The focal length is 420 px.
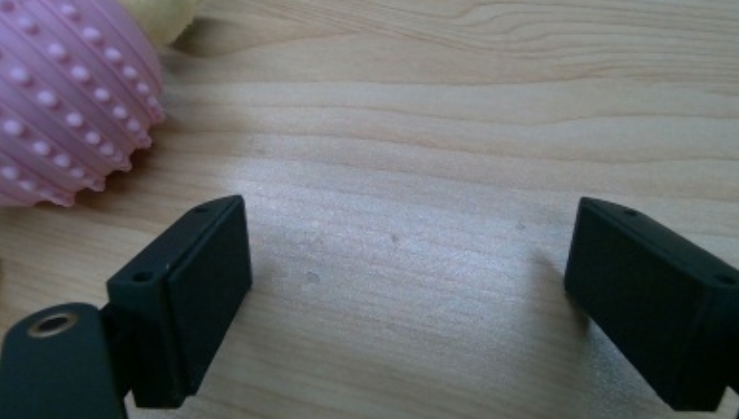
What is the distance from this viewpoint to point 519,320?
96 millimetres

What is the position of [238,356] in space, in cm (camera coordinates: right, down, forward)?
(-2.9, 3.3, 9.3)

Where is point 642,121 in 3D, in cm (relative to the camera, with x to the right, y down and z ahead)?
(8.1, -2.6, 12.1)

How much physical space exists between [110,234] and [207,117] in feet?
0.138

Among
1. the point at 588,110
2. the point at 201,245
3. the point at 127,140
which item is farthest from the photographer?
the point at 588,110

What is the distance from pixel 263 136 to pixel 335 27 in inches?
1.96

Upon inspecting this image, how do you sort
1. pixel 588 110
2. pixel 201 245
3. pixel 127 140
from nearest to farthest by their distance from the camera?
pixel 201 245
pixel 127 140
pixel 588 110

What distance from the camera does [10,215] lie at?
0.359ft

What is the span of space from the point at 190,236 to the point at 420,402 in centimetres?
5.8

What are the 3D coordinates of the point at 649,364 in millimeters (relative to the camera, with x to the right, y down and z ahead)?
(45, 25, 66)

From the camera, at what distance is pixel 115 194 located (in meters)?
0.112

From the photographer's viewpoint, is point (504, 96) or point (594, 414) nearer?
point (594, 414)

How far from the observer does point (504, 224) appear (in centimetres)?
10.7

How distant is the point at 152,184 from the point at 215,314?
0.056 meters

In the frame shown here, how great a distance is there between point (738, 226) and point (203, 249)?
128 mm

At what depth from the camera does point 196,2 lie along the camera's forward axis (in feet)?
0.371

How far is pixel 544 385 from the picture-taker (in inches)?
3.53

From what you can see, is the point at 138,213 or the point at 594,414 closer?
the point at 594,414

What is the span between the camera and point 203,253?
70mm

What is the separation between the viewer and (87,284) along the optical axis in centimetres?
10.1

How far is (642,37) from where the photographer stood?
0.138m

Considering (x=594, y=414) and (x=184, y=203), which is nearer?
(x=594, y=414)

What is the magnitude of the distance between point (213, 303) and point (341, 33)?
102 millimetres
